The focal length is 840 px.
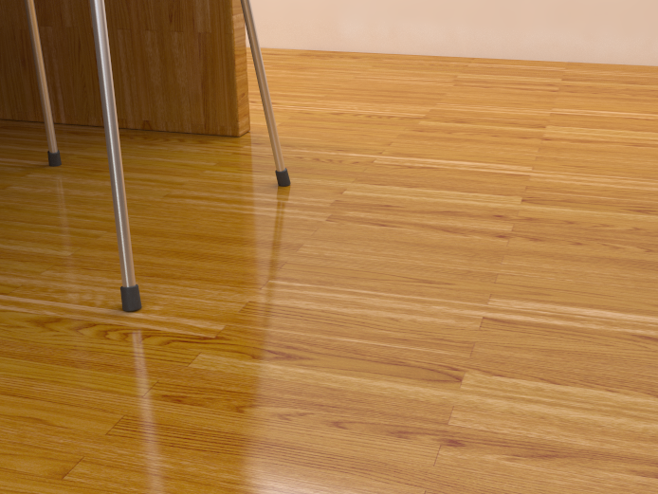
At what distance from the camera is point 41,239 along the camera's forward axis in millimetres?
984

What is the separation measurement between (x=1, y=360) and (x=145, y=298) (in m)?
0.15

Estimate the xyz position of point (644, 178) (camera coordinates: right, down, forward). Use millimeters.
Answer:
(449, -97, 1181)

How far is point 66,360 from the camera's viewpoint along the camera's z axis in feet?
2.35

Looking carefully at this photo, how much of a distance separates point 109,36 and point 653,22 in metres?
1.32

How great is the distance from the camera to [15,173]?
124 centimetres

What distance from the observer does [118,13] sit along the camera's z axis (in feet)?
4.62

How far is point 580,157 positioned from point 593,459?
80cm

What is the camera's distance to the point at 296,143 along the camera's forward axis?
138 centimetres

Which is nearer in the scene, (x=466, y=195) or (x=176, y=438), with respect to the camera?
(x=176, y=438)

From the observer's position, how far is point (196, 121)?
1.43m

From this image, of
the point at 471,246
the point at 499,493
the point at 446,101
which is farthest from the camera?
the point at 446,101

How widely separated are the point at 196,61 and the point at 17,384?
0.82 meters

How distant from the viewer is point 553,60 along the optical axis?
83.9 inches

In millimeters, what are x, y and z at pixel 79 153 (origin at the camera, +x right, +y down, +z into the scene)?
(-389, -146, 1336)

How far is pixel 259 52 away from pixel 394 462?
654 mm

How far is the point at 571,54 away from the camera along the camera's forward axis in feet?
6.93

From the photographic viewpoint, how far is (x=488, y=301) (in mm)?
811

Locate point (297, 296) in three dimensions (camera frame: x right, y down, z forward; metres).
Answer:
(-0.03, 0.05, 0.83)

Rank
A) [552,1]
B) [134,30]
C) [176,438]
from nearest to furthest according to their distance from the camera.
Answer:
[176,438]
[134,30]
[552,1]

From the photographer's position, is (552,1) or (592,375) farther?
(552,1)

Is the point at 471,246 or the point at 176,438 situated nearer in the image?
the point at 176,438

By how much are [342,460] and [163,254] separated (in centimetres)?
43
